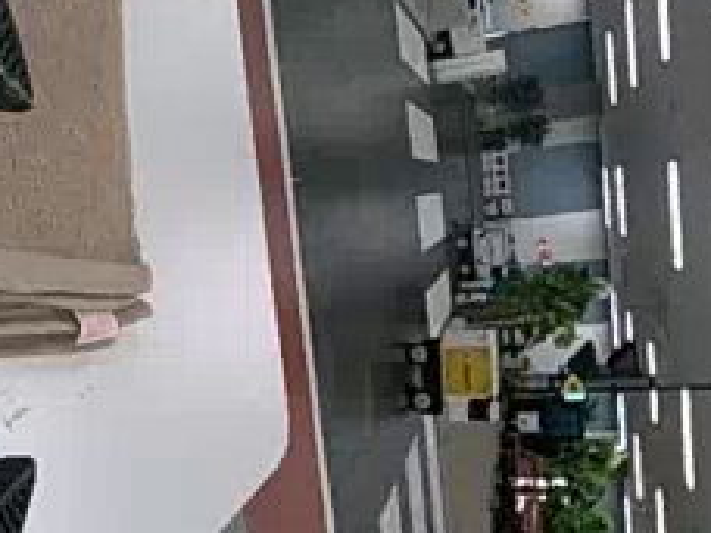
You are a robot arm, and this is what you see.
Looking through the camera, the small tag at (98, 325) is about 12.5 in away.
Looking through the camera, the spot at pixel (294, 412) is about 118.5 in away.
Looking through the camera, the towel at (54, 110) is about 12.3 in away.
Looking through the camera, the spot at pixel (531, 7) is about 520.1 in away.
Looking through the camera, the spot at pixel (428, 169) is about 301.4 in away.
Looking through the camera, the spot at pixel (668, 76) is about 310.7 in away.
